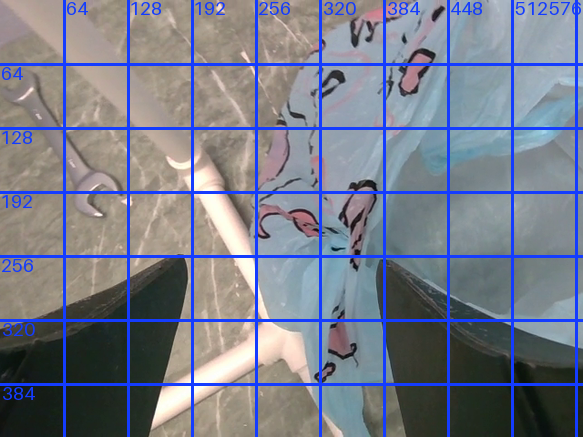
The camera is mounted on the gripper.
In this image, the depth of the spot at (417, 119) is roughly 6.7 inches.
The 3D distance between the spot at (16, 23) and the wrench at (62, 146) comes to 7.2 inches.
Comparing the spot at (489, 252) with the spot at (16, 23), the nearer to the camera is the spot at (489, 252).
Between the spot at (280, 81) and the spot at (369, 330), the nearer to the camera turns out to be the spot at (369, 330).
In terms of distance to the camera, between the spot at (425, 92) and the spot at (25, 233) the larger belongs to the spot at (25, 233).
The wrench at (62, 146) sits 17.0 inches from the camera.
